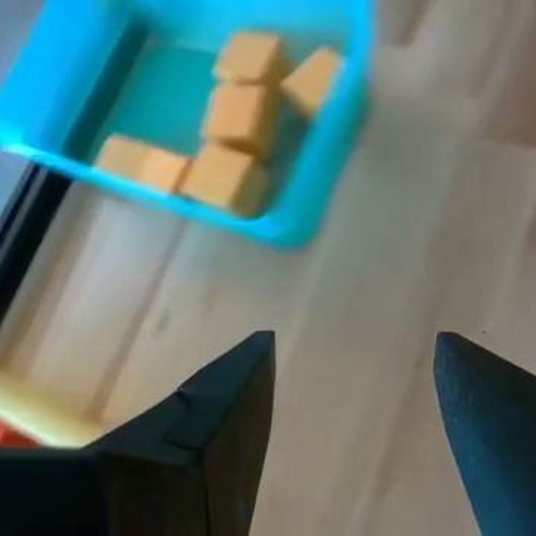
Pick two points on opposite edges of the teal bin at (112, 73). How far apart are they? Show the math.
Actual size ≈ 19.1 cm
Opposite edges: (33, 28), (357, 134)
Size in pixels = √((357 − 33)² + (134 − 28)²) = 341 px
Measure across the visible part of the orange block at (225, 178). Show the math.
Actual size ≈ 4.2 cm
Opposite edges: (191, 167), (266, 192)
Size in pixels = √((266 − 191)² + (192 − 167)²) = 79 px
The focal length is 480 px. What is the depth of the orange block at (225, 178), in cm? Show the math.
Distance from the camera = focal length × actual size / size in pixels = 480 × 4.2 / 79 = 25.5 cm
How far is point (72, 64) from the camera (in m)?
0.29
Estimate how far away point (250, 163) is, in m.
0.25
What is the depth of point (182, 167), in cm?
27.8
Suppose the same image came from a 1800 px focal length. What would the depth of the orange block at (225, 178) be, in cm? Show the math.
Distance from the camera = focal length × actual size / size in pixels = 1800 × 4.2 / 79 = 95.7 cm
